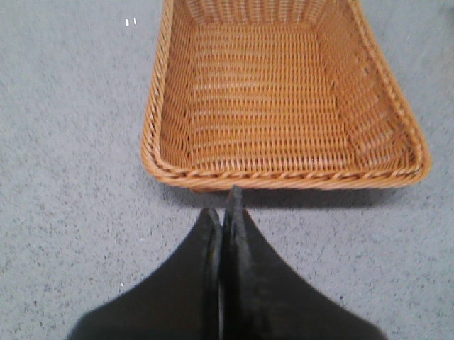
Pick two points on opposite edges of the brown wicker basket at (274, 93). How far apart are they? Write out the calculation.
Physical size ≈ 23.9 cm
Edges: (150, 95), (402, 95)
Apparent size = 402 - 150 = 252 px
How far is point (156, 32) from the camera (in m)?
0.499
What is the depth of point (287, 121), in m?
0.381
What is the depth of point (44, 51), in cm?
46.3
